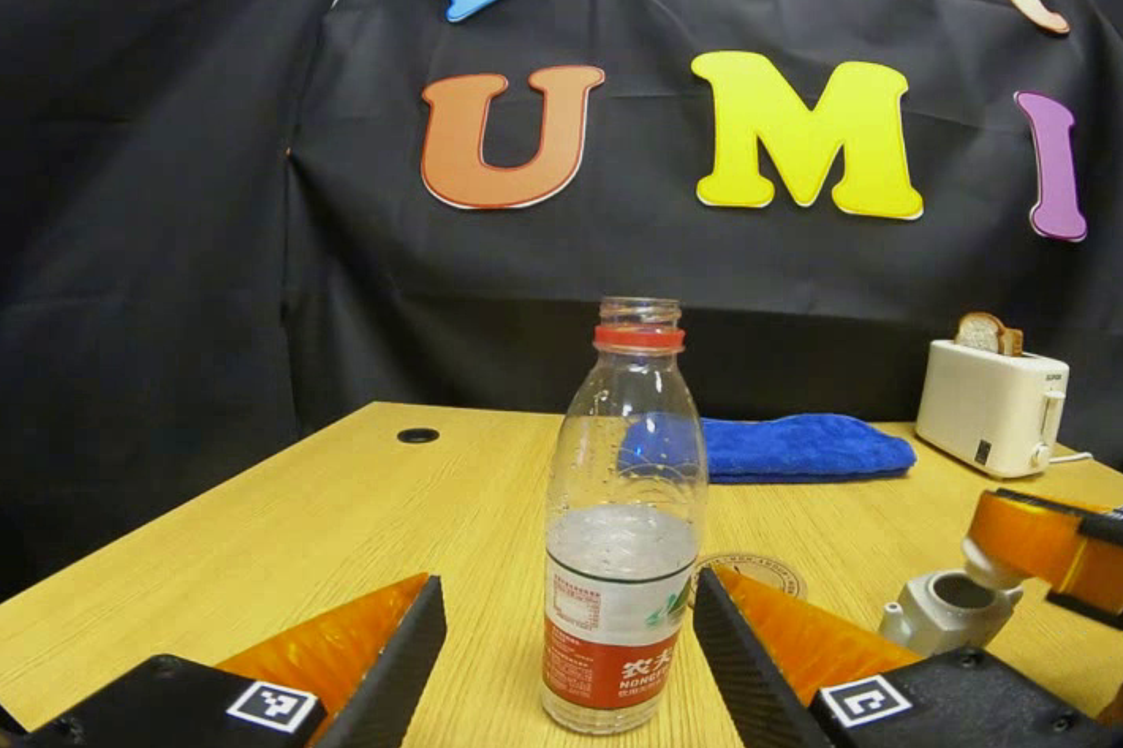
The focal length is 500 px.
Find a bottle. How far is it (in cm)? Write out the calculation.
Location: (625, 489)
Edges: (545, 504), (700, 526)
Span in the image = sqrt((700 - 545)^2 + (526 - 504)^2) = 157 px
Actual span: about 5.1 cm
Depth = focal length * actual span / span in the image = 500 * 5.1 / 157 = 16.2 cm
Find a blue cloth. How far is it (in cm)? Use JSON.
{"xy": [815, 446], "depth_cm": 49.0}
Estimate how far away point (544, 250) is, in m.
0.683
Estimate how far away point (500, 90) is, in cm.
67.2
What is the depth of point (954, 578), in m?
0.193
